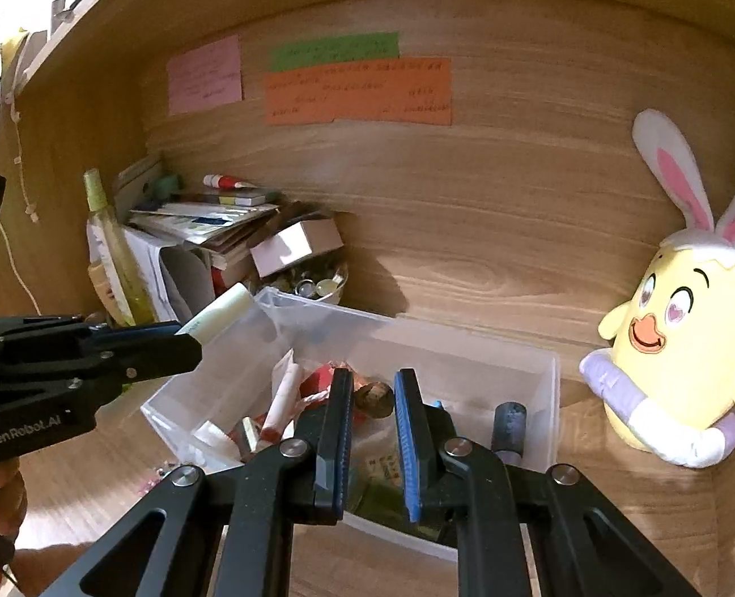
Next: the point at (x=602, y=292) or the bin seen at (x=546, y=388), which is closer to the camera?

bin seen at (x=546, y=388)

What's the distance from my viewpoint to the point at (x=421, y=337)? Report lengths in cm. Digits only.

26.8

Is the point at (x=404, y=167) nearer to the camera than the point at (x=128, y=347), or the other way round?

point at (x=128, y=347)

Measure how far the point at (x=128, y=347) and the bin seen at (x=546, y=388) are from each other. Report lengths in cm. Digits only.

25.3

